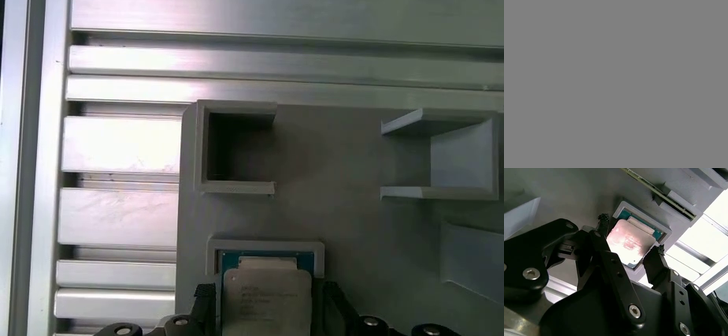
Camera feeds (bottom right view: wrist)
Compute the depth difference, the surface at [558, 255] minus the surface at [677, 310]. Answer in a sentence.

Compared with the surface at [677, 310], the surface at [558, 255] is farther from the lens by 0.9 inches.

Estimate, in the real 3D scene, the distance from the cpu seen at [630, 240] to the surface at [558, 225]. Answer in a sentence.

Taking depth into account, the cpu seen at [630, 240] and the surface at [558, 225] are 2.8 inches apart.

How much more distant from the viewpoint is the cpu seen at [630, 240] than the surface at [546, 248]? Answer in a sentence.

Measured from the camera, the cpu seen at [630, 240] sits behind the surface at [546, 248] by 2.5 inches.

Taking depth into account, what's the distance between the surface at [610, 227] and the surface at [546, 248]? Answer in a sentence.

Measured in 3D, the distance from the surface at [610, 227] to the surface at [546, 248] is 3.0 inches.

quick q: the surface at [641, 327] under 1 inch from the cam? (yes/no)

No

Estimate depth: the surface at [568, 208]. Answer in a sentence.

The z-distance from the camera to the surface at [568, 208] is 5.8 inches.

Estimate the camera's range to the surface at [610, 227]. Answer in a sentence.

From the viewpoint of this photo, the surface at [610, 227] is 5.8 inches away.

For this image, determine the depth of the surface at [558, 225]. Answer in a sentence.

In camera coordinates, the surface at [558, 225] has a depth of 3.9 inches.

